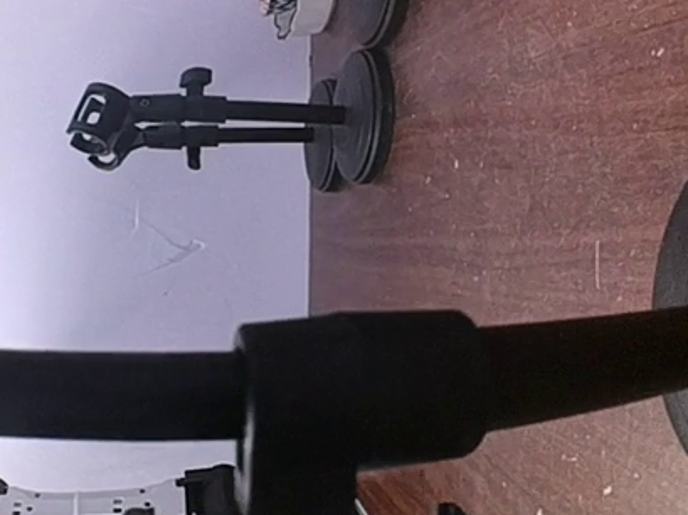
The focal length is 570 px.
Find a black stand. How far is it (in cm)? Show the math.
Location: (344, 128)
Opposite edges: (76, 148), (394, 116)
Size in pixels = √((394 − 76)² + (148 − 116)²) = 320 px
Actual size ≈ 24.7 cm
Depth = focal length × actual size ÷ size in pixels = 570 × 24.7 ÷ 320 = 44.0 cm
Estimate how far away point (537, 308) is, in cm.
23.6
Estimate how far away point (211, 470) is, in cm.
52.0
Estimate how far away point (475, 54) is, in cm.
28.8
